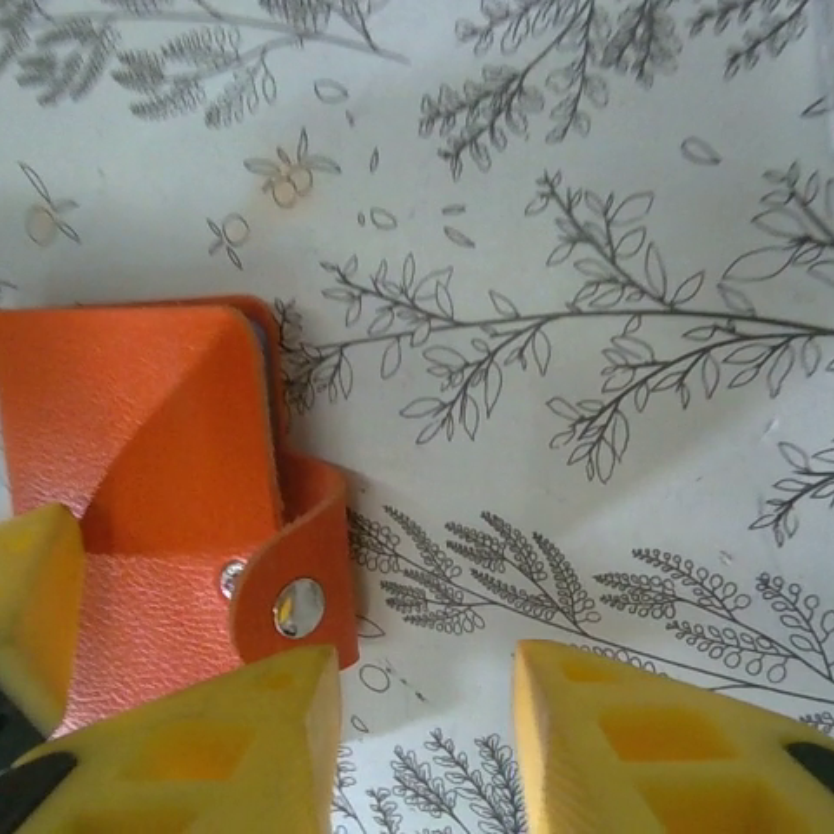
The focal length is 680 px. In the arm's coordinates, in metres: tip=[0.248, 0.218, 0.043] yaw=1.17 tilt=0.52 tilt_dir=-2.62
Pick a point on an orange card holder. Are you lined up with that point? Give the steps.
Orange card holder: pixel (145, 416)
Spot straight below the gripper: (493, 597)
Error right in the image ≈ -0.063 m
Error up in the image ≈ 0.032 m
Image right, in the arm's axes = (cos(yaw), sin(yaw)) = (cos(1.17), sin(1.17)) = (0.390, 0.921)
Image up, in the arm's axes = (-sin(yaw), cos(yaw)) = (-0.921, 0.390)
Move = error right · image right + error up · image up = -0.063 · (0.390, 0.921) + 0.032 · (-0.921, 0.390) = (-0.054, -0.046) m
Goal = tip + move = (0.248, 0.218) + (-0.054, -0.046) = (0.194, 0.172) m
Length of the move = √((-0.054)² + (-0.046)²) = 0.071 m
Lined up (within 0.02 m)? 0.071 ≥ 0.02, so no
